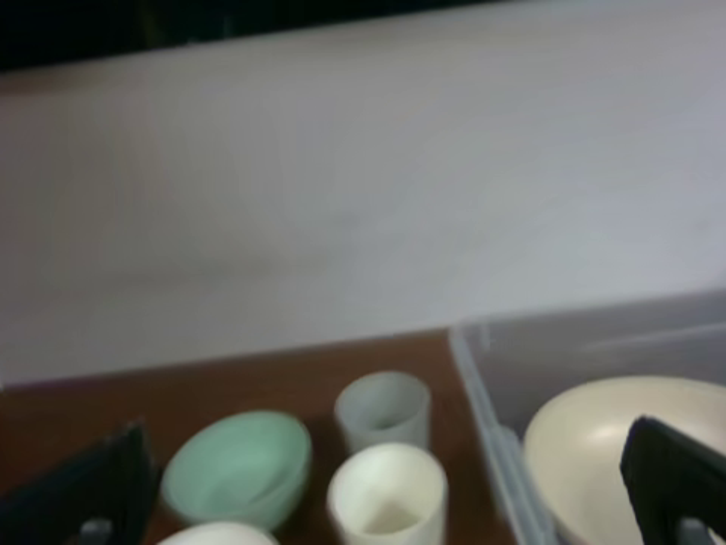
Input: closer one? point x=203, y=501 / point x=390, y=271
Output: point x=203, y=501
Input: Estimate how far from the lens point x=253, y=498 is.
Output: 438 mm
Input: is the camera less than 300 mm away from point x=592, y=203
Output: no
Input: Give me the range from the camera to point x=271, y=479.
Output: 458 mm
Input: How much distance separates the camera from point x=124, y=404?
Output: 621 mm
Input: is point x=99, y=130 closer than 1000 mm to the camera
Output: yes
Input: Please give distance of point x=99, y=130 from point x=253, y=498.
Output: 442 mm
